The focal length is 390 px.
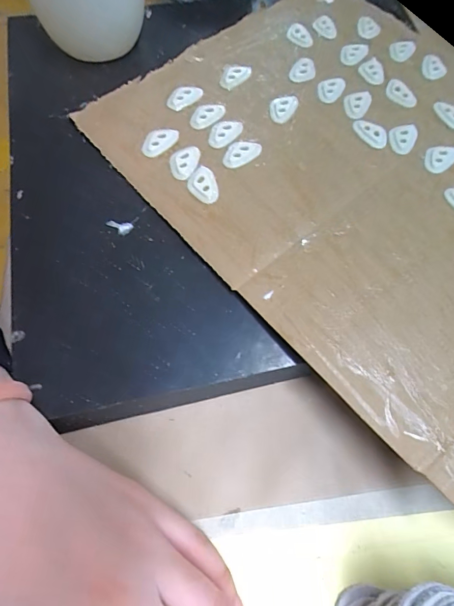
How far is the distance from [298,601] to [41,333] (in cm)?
17.6

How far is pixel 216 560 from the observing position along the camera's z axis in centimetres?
17.5

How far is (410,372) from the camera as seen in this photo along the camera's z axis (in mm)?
186

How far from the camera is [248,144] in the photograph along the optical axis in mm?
242

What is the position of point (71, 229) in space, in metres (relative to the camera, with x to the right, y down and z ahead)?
(-0.089, -0.041, 0.223)

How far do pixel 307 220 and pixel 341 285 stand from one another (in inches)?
1.74

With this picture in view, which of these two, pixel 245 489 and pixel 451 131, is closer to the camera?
pixel 245 489

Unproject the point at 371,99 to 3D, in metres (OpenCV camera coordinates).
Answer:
(0.096, -0.136, 0.261)

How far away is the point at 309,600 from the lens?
0.180 meters

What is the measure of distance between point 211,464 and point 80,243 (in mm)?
139

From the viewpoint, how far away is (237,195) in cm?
22.9

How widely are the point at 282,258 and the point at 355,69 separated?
0.528 ft

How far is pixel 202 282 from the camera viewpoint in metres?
0.213

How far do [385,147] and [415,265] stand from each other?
0.084 meters

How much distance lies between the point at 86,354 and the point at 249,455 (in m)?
0.098

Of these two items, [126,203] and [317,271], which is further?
[126,203]

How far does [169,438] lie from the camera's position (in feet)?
0.672

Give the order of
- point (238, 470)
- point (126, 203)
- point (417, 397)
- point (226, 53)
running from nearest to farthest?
point (417, 397)
point (238, 470)
point (126, 203)
point (226, 53)

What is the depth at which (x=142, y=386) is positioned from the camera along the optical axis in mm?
191

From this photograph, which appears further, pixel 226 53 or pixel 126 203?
pixel 226 53

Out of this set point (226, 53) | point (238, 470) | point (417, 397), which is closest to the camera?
point (417, 397)

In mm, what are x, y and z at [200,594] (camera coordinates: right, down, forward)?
(-10, 110, 148)

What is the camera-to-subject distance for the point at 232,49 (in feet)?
0.902
